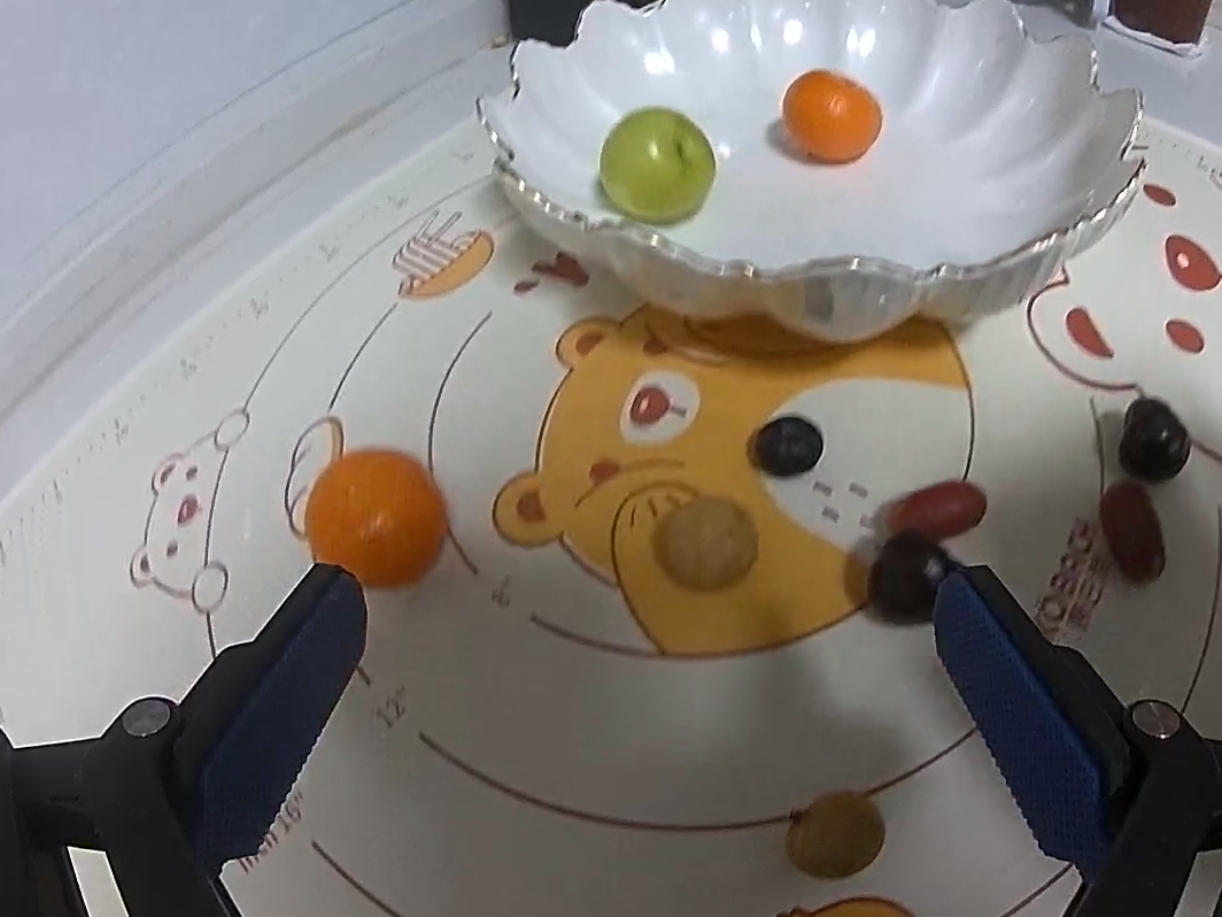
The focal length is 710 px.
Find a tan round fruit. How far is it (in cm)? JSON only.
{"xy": [710, 540], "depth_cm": 18.9}
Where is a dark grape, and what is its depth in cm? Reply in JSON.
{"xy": [787, 447], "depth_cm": 21.5}
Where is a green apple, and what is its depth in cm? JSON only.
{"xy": [657, 163], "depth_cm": 26.6}
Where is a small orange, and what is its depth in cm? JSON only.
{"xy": [830, 114], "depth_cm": 30.0}
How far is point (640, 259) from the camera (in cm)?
20.5
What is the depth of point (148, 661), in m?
0.195
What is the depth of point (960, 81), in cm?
33.5
